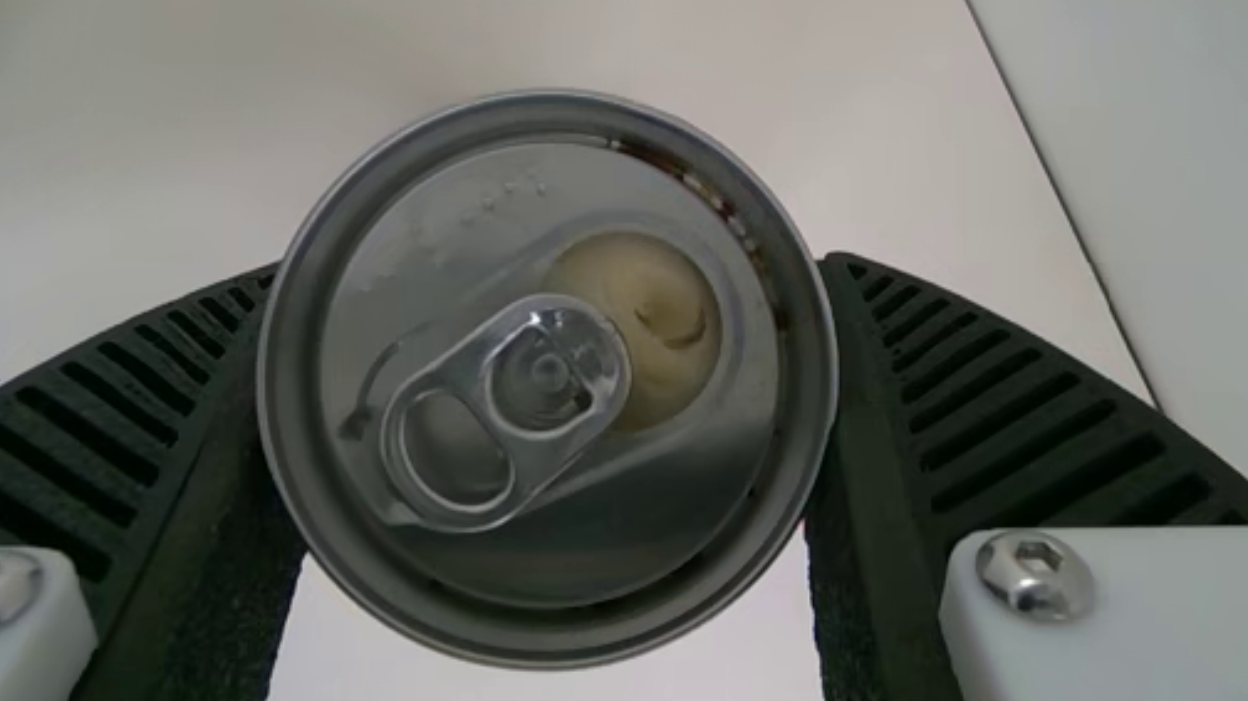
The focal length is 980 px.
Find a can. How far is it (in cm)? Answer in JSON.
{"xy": [548, 345], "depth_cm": 8.9}
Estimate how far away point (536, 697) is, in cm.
25.4
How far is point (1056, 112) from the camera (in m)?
0.278
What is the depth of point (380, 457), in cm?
9.0
